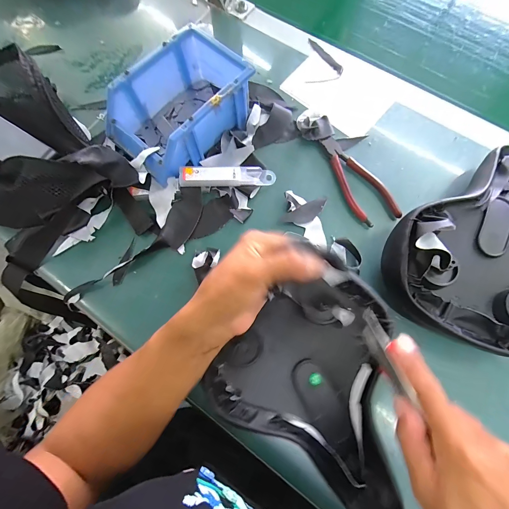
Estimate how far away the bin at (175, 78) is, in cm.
35.6
